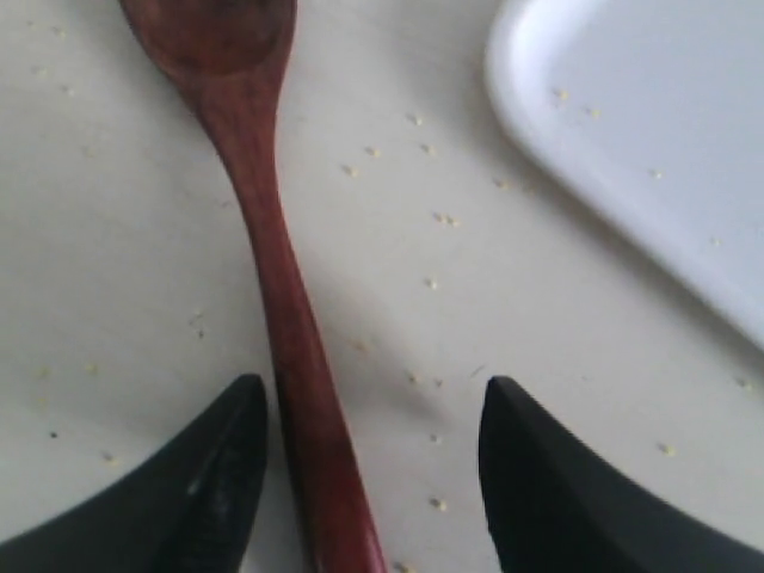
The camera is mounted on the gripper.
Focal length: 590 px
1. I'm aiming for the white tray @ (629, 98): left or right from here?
right
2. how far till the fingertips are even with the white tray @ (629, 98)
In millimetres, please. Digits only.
61
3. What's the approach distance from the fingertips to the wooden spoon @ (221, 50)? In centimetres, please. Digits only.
4.8
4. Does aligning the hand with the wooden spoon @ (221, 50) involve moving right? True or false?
false
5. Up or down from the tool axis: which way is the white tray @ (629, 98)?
up
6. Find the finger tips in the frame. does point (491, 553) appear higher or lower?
lower
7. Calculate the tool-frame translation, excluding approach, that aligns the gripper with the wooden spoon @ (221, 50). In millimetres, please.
left: 37, up: 70
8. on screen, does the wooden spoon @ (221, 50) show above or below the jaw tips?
above
